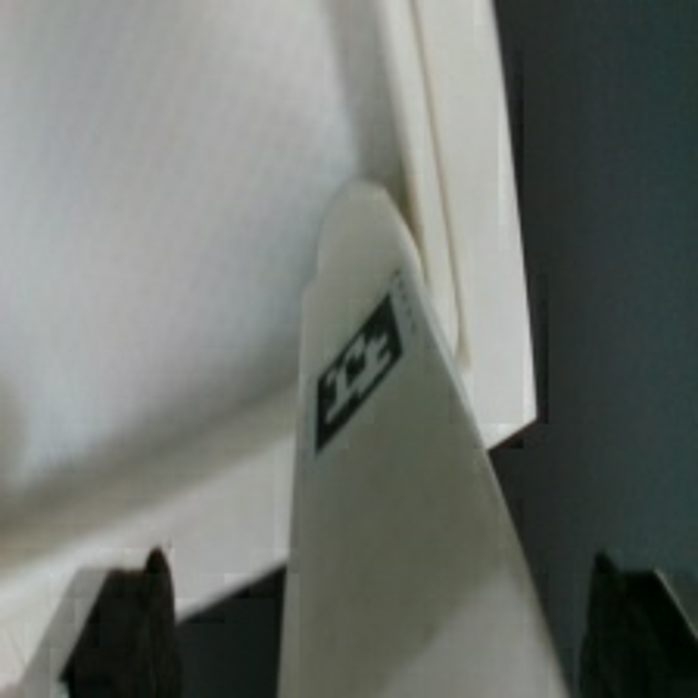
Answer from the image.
Q: Estimate depth: the spot at pixel (266, 176). Answer in millimetres. No need to be exact.
A: ~172 millimetres.
Q: Estimate depth: the spot at pixel (188, 191). Answer in millimetres. No need to be exact.
A: ~170 millimetres.
Q: Estimate depth: the spot at pixel (462, 328). Answer in millimetres. No need to be exact.
A: ~163 millimetres.
Q: Estimate depth: the spot at pixel (207, 135). Answer in millimetres. No need to be exact.
A: ~167 millimetres.
Q: Estimate depth: the spot at pixel (282, 459). Answer in millimetres. No need to be exact.
A: ~169 millimetres.
